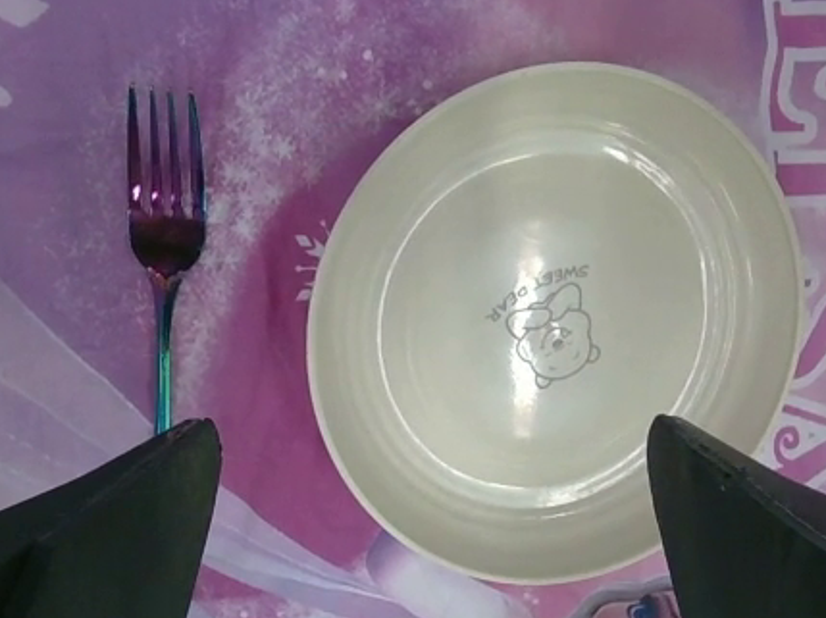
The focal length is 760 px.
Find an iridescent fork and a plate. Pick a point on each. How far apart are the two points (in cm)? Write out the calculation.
Iridescent fork: at (166, 203), depth: about 26.5 cm
Plate: at (563, 266), depth: about 29.6 cm
Gap across the image: about 14.7 cm
Depth gap = 29.6 - 26.5 = 3.1 cm
Straight-line distance = sqrt(gap across the image^2 + depth gap^2) = sqrt(14.7^2 + 3.1^2) = 15.0 cm
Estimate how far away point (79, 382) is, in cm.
27.0
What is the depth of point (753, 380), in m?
0.318
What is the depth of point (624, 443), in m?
0.321
